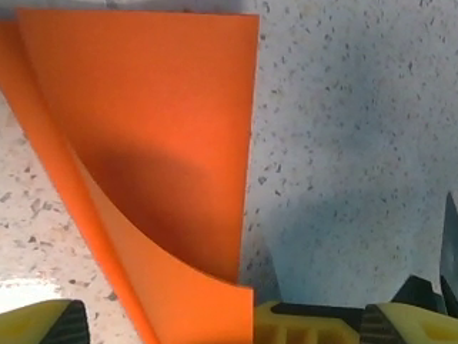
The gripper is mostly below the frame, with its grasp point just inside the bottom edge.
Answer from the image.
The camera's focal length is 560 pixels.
With 20 cm more along my pointing direction, would I still be short of the orange sheet at 129,102? Return JSON. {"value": false}
In which lateral direction, left or right, does the orange sheet at 129,102 sit relative to the gripper? Return JSON. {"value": "left"}
